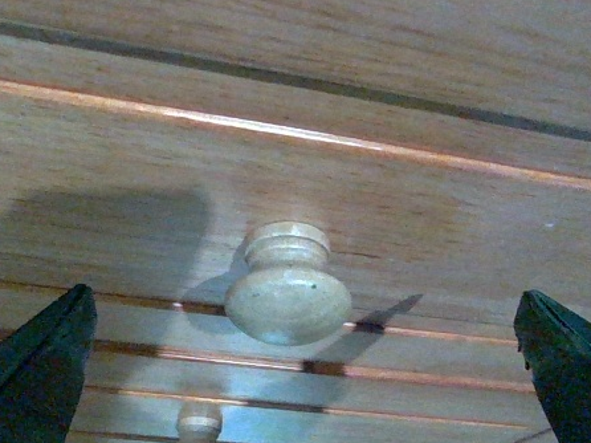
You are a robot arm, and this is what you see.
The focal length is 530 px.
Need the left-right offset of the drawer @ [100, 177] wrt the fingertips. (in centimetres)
3.5 cm left.
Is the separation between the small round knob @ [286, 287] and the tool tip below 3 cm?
Yes.
